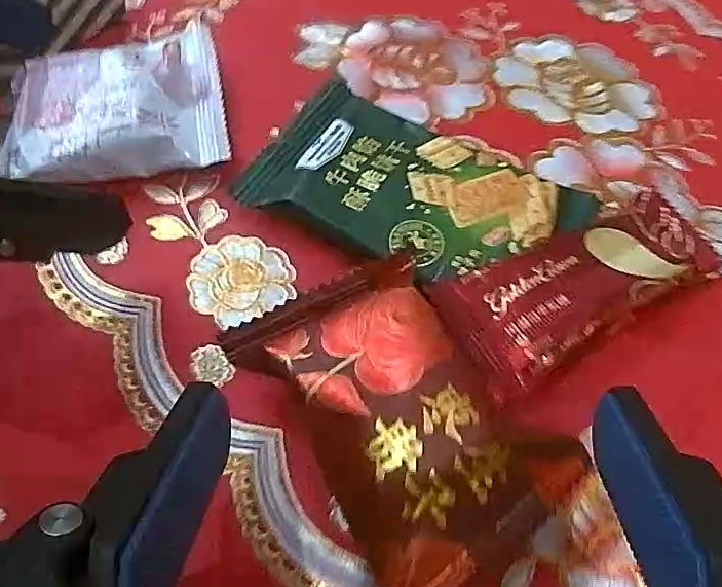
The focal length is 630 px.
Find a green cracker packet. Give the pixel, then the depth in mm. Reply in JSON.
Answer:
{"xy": [408, 188], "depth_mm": 171}

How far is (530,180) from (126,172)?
12.2cm

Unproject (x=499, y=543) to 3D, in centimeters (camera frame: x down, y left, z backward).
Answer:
(5.1, -2.7, -11.9)

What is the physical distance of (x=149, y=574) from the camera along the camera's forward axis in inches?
3.07

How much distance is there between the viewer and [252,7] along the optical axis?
0.780ft

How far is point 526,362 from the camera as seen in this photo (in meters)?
0.139

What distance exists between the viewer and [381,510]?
11.7 cm

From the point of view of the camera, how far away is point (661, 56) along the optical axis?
22.0 cm

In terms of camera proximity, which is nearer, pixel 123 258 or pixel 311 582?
pixel 311 582

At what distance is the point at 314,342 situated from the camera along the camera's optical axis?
0.449 ft

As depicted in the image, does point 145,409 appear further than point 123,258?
No

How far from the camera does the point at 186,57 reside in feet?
0.668

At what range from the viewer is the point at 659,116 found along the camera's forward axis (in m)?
0.201

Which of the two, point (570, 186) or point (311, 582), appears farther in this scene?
point (570, 186)

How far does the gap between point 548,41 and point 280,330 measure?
16.1 cm

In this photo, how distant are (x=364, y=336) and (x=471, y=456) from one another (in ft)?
0.115

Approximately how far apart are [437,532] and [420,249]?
0.243 ft

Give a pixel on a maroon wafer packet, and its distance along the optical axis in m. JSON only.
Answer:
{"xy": [572, 281], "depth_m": 0.150}

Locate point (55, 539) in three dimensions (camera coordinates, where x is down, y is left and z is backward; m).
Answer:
(0.033, 0.041, -0.073)
